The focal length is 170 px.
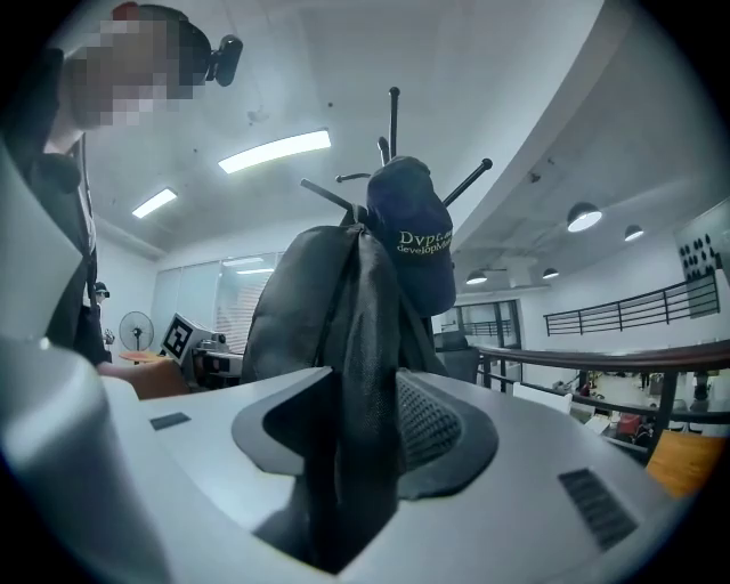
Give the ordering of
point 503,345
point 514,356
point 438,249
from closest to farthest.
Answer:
point 438,249, point 514,356, point 503,345

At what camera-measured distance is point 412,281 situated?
0.23 metres

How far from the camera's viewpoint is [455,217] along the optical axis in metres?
1.59

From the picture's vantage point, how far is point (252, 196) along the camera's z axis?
88.33 inches

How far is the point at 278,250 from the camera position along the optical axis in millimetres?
2423

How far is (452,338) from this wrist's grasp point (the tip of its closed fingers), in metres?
1.58

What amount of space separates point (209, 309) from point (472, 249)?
585.4cm

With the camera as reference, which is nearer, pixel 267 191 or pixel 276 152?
pixel 276 152

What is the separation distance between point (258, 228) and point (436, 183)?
284.2 cm

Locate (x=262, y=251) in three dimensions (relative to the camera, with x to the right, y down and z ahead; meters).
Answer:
(-1.647, -0.605, 2.463)

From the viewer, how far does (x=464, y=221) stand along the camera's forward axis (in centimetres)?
143.2

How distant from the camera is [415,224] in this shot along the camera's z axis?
20.3 centimetres

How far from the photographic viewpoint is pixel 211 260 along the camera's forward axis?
7.891 feet

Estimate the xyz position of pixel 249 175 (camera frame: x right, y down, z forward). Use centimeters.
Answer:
(-172.0, -167.8, 195.9)

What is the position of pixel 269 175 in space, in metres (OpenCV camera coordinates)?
(-1.397, -1.651, 2.023)

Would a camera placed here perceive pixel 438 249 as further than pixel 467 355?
No

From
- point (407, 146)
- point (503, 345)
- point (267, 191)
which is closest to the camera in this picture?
point (407, 146)

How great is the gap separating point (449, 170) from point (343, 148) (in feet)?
4.43

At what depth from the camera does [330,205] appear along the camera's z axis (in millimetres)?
2527

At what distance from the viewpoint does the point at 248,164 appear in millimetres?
1302

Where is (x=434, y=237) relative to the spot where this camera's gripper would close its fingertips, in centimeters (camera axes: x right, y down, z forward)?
(9.2, -11.9, 9.9)

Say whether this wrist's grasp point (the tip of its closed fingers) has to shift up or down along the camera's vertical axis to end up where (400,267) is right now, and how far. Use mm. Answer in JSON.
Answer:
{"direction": "up", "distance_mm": 83}

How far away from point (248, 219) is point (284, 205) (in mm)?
776

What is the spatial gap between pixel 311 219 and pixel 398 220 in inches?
109.97

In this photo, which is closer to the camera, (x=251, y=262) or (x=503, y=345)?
(x=251, y=262)

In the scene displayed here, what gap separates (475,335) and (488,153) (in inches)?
242.35

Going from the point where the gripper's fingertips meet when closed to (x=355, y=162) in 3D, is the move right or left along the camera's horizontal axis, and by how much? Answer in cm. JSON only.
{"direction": "left", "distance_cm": 14.9}
